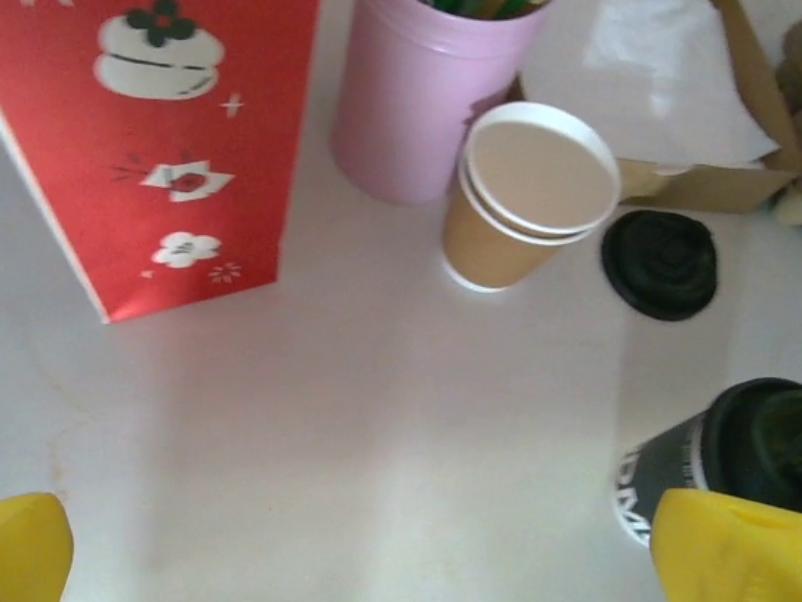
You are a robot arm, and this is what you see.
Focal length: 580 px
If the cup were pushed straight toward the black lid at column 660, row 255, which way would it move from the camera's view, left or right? right
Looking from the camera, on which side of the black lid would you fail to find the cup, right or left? right
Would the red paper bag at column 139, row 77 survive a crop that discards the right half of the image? yes
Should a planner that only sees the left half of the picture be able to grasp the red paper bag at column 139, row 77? yes
